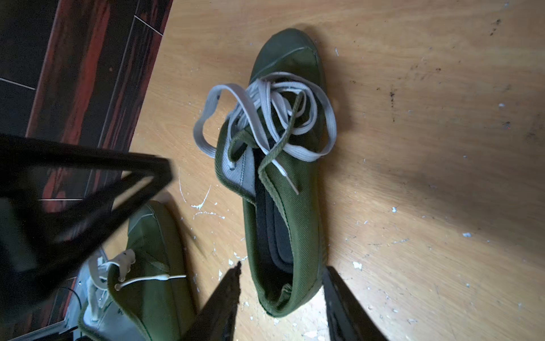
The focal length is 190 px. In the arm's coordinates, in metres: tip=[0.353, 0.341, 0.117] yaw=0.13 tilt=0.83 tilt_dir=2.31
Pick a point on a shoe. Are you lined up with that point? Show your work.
Shoe: at (265, 161)
Where the gripper would land if lowered straight down: (307, 260)
Error right in the image ≈ -0.015 m
Error up in the image ≈ 0.060 m
Image right, in the arm's axes = (cos(yaw), sin(yaw)) = (cos(0.13), sin(0.13)) = (0.992, 0.130)
Image up, in the arm's axes = (-sin(yaw), cos(yaw)) = (-0.130, 0.992)
Move = error right · image right + error up · image up = -0.015 · (0.992, 0.130) + 0.060 · (-0.130, 0.992) = (-0.023, 0.058) m
New position = tip + move = (0.353, 0.341) + (-0.023, 0.058) = (0.330, 0.399) m
Distance to move = √((-0.023)² + 0.058²) = 0.062 m
Lined up (within 0.02 m)? 0.062 ≥ 0.02, so no
